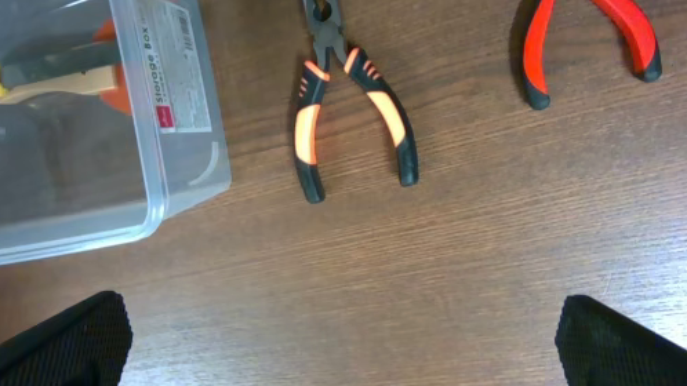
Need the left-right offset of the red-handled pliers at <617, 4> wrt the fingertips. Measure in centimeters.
14.7 centimeters right

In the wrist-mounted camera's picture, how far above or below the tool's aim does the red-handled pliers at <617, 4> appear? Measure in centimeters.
4.5 centimeters up

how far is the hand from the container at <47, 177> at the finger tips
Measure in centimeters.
36.1 centimeters

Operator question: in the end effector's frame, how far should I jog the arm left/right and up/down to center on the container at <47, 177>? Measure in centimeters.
24.3 centimeters left; 9.8 centimeters down

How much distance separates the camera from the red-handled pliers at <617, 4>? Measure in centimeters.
23.9 centimeters

